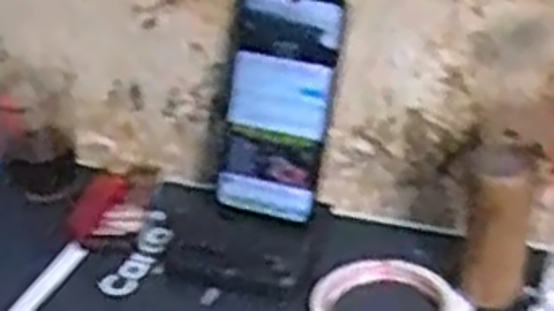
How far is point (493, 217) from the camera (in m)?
0.71
